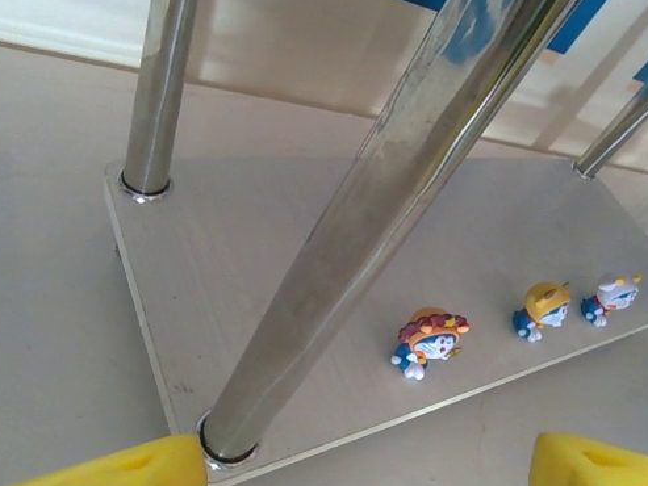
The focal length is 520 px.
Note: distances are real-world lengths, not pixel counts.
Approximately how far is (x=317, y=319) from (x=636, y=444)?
0.407 m

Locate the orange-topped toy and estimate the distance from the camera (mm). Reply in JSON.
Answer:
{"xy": [542, 309], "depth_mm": 328}

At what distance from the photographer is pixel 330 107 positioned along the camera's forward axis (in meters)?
0.566

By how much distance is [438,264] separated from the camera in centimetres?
36.6

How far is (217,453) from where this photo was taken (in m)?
0.223

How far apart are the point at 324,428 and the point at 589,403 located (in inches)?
11.36

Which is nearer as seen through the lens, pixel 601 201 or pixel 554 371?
pixel 554 371

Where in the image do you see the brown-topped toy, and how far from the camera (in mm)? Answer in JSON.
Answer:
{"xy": [429, 342], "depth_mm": 272}

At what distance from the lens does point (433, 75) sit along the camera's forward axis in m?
0.098

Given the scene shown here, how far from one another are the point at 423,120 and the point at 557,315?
10.80 inches

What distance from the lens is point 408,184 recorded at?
10.9 cm

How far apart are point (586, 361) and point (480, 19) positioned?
0.454 m

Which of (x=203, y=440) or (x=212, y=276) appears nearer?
(x=203, y=440)

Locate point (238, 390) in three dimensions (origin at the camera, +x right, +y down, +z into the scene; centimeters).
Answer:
(-3.1, 5.4, 18.8)

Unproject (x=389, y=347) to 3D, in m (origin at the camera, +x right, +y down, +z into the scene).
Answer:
(0.039, 0.062, 0.303)

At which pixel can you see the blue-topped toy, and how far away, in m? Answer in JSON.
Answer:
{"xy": [609, 297], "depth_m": 0.375}

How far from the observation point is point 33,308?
310 millimetres

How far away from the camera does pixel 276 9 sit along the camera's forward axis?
47.2 cm

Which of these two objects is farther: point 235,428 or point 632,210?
point 632,210

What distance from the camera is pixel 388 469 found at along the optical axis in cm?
32.3
